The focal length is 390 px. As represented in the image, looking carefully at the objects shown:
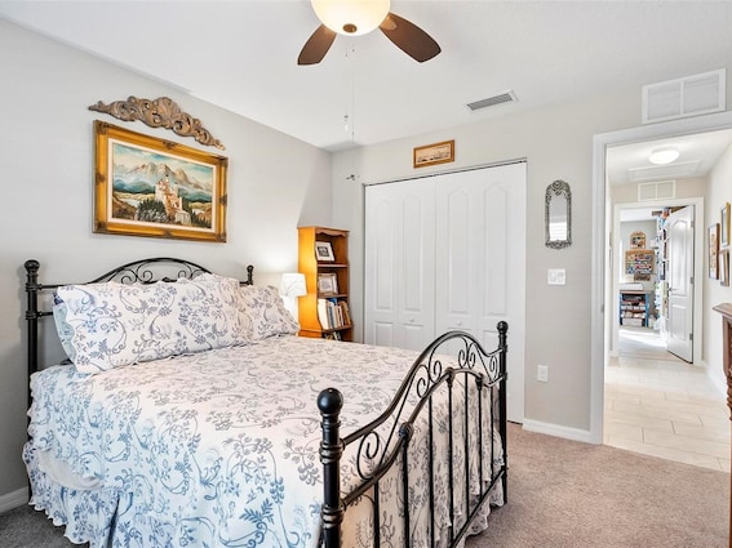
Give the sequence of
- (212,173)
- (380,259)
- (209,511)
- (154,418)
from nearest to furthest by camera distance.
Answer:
(209,511), (154,418), (212,173), (380,259)

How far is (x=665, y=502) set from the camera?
6.94 ft

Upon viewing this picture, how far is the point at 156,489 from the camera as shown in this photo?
1365 mm

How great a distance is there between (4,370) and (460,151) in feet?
11.6

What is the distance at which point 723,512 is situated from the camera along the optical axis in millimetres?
2014

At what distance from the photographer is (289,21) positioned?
208 centimetres

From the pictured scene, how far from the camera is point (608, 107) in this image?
2.85 m

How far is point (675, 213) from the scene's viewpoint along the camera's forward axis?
20.6 ft

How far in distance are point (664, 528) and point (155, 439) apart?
2353mm

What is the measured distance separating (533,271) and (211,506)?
279 cm

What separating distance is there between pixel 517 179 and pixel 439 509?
104 inches

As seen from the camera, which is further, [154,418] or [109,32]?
[109,32]

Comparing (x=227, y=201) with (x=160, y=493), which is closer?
(x=160, y=493)

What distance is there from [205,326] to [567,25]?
2.64 metres

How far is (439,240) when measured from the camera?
12.1 ft

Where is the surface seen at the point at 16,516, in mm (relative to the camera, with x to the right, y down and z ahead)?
(-1800, 1249, 2023)

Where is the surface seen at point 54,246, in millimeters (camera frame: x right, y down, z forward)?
(-1805, -157, 2279)

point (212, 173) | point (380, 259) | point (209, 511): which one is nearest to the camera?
point (209, 511)

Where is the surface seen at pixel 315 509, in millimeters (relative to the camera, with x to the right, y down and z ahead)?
(-126, 592, 979)

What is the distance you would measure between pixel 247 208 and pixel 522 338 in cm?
260

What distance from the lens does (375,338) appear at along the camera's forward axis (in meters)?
4.13

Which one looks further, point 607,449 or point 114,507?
point 607,449

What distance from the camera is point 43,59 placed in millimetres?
2229
